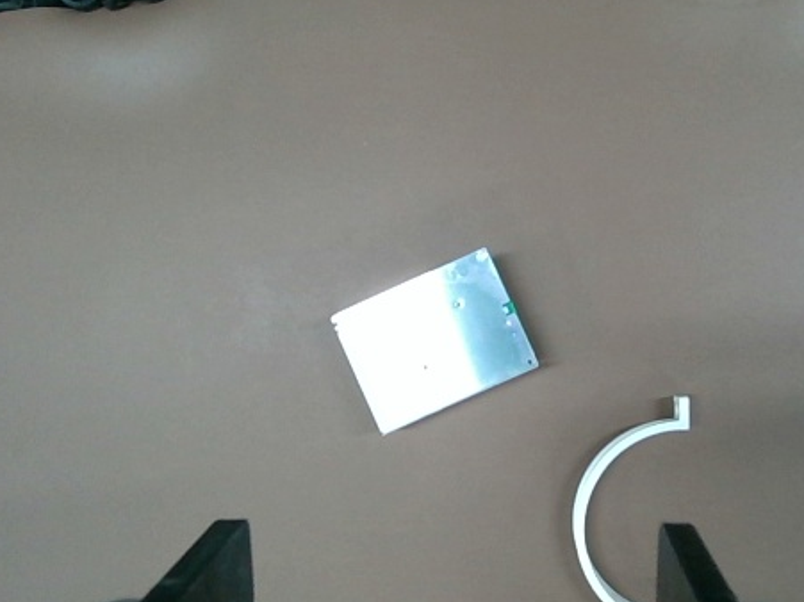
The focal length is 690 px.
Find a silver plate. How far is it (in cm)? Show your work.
Pixel: (434, 341)
Opposite edges: (357, 375), (514, 306)
Apparent span = sqrt((514 - 357)^2 + (375 - 306)^2) = 171 px
Real span: about 12.9 cm
Depth = focal length * real span / apparent span = 690 * 12.9 / 171 = 52.1 cm
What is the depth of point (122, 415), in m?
0.567
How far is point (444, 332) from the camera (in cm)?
52.1
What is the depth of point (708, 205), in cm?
55.5
